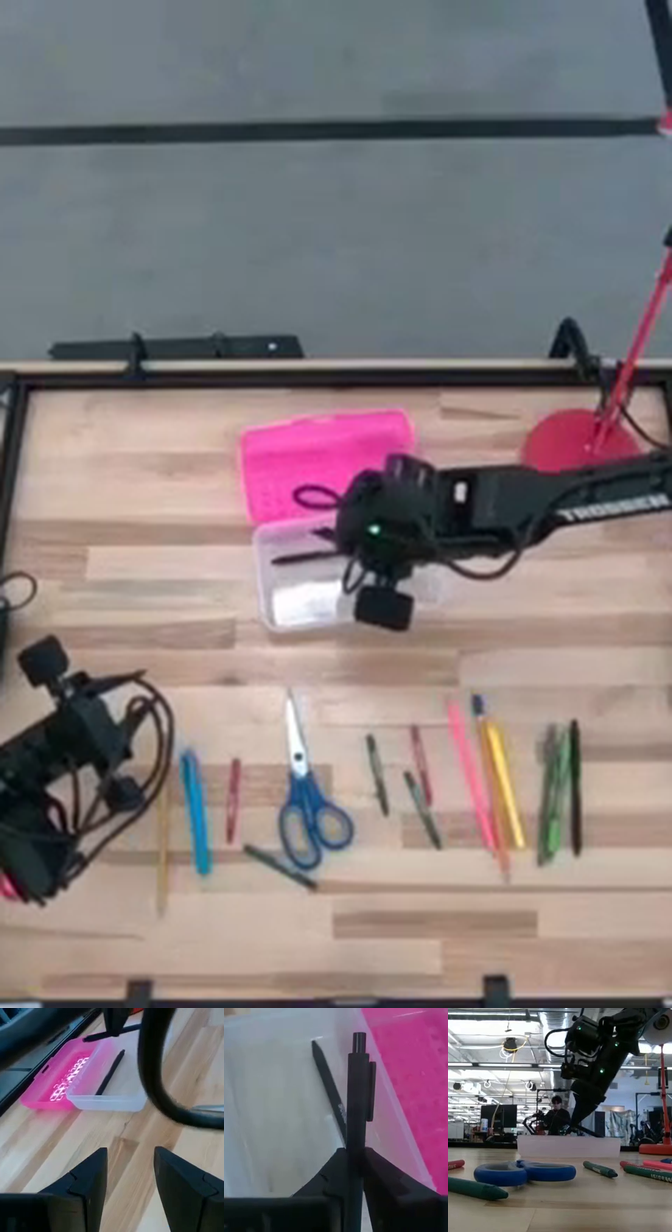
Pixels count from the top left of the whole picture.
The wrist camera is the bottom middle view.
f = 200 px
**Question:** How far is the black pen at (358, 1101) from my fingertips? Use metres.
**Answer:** It's 0.031 m.

